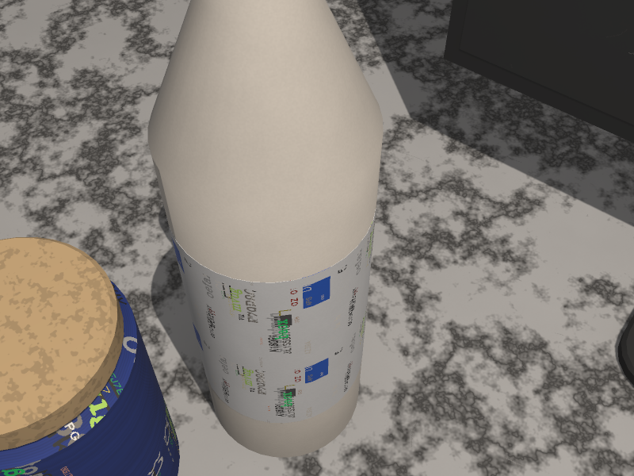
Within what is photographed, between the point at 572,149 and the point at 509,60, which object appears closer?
the point at 509,60

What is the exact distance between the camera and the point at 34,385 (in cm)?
24.4

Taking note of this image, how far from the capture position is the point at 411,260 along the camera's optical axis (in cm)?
44.1

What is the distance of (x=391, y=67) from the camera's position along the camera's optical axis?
0.547 meters

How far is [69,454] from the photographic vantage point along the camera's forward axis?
25.6 centimetres

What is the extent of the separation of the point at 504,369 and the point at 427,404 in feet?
0.153

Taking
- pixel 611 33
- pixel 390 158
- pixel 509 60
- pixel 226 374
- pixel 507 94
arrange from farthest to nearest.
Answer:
pixel 507 94, pixel 390 158, pixel 509 60, pixel 611 33, pixel 226 374

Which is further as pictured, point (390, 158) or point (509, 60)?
point (390, 158)

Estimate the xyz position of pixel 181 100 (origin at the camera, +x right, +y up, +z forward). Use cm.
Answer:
(-3.9, 3.9, 21.5)

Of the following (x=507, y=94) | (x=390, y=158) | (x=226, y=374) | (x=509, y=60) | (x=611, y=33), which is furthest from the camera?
(x=507, y=94)

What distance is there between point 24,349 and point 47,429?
2.8 centimetres

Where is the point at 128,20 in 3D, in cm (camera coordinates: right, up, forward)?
(-14.5, 16.8, 58.2)

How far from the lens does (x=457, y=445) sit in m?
0.372

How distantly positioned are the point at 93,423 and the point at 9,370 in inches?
1.29

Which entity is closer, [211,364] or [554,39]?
[211,364]

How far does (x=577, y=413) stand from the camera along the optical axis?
0.382 m

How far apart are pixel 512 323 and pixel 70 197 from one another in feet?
0.907

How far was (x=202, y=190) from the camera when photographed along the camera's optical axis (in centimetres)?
22.2

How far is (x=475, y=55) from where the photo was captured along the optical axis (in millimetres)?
415

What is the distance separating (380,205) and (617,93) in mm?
153

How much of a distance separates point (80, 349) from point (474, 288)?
244mm

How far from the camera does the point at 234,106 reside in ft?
0.677

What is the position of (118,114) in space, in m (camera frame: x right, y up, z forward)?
(-0.136, 0.084, 0.517)
